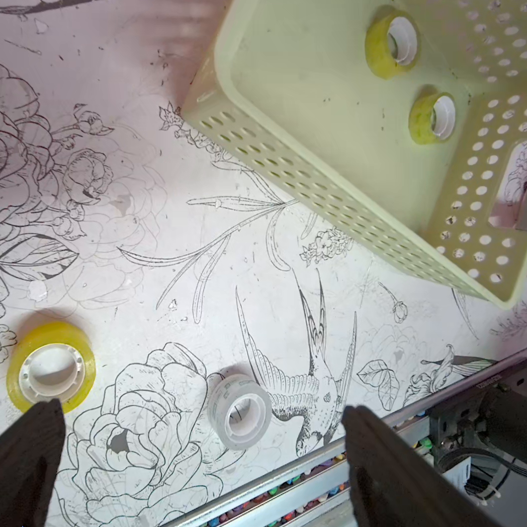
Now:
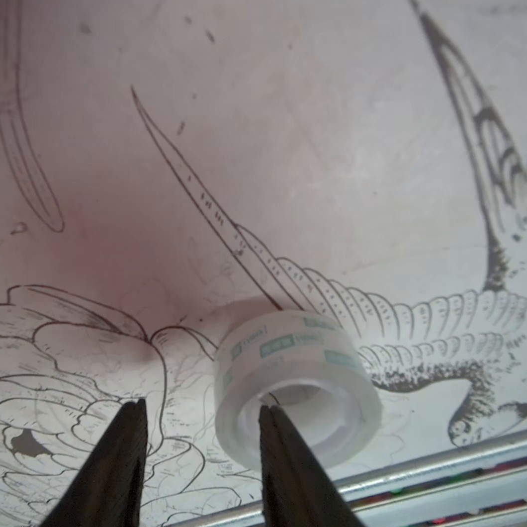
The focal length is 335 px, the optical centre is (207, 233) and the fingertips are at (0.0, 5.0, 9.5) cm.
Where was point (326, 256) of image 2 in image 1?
[269, 352]
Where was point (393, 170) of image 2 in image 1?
[290, 327]
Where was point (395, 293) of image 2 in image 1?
[286, 371]
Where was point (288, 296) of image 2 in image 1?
[256, 365]
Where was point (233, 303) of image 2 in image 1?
[239, 365]
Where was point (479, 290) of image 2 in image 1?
[307, 374]
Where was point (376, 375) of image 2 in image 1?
[276, 410]
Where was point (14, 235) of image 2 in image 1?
[181, 321]
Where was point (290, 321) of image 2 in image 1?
[253, 377]
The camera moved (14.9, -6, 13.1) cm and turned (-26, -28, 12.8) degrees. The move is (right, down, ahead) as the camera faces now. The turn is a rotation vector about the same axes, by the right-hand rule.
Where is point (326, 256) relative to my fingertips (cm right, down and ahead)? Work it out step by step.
In image 1: (269, 352)
Lens distortion: small
Corrected for the turn = (269, 352) rotated by (26, 28, -12.8) degrees = (480, 161)
Shift in x = 480 - 326 = 154 px
Pixels from centre = 480 - 207 = 273 px
Depth = (focal length * move right - pixels from centre * move ahead) / shift = (335 * 14.9 - 273 * 13.1) / 154 = (4991.5 - 3576.3) / 154 = 1415.2 / 154 = 9.2 cm
Right of the camera = (x - centre x) * depth / focal length = (326 - 207) * 9.2 / 335 = 3.3 cm
Down from the camera = (y - centre y) * depth / focal length = (256 - 233) * 9.2 / 335 = 0.6 cm
Offset = (right, down, depth) - fingertips = (3.3, 0.6, 9.2) - (0.0, 5.0, 9.5) = (3.3, -4.4, -0.3) cm
Between the fingers? no
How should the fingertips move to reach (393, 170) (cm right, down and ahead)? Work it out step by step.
In image 1: (290, 327)
Lens distortion: small
Corrected for the turn = (290, 327) rotated by (26, 28, -12.8) degrees = (514, 124)
Shift in x = 514 - 393 = 121 px
Pixels from centre = 514 - 207 = 307 px
Depth = (focal length * move right - pixels from centre * move ahead) / shift = (335 * 14.9 - 307 * 13.1) / 121 = (4991.5 - 4021.7) / 121 = 969.8 / 121 = 8.0 cm
Right of the camera = (x - centre x) * depth / focal length = (393 - 207) * 8.0 / 335 = 4.4 cm
Down from the camera = (y - centre y) * depth / focal length = (170 - 233) * 8.0 / 335 = -1.5 cm
Offset = (right, down, depth) - fingertips = (4.4, -1.5, 8.0) - (0.0, 5.0, 9.5) = (4.4, -6.5, -1.5) cm
Between the fingers? no
